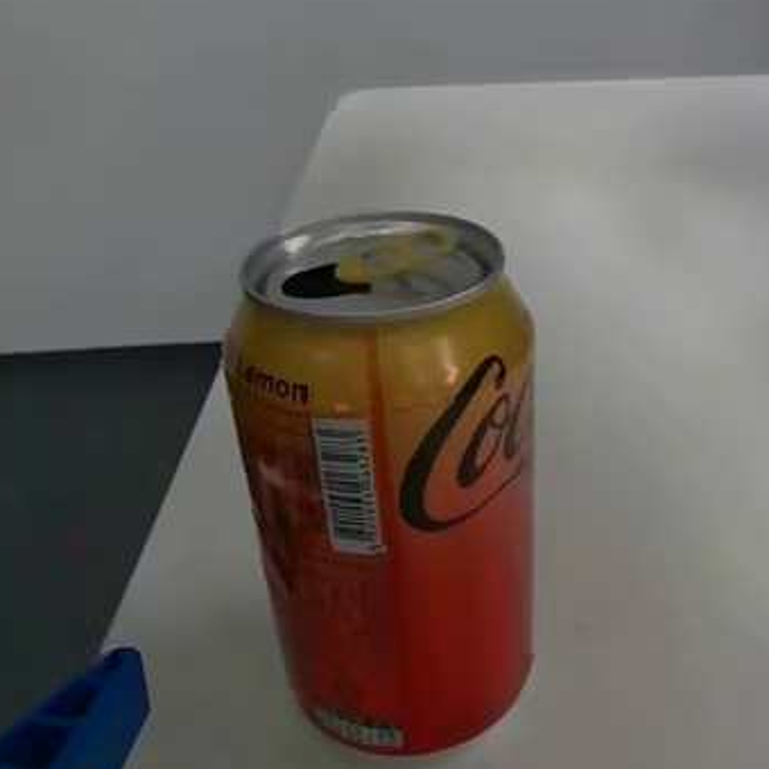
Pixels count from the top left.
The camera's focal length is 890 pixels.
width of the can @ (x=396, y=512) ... 61 mm
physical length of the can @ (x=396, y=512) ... 128 mm
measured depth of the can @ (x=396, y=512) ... 173 mm
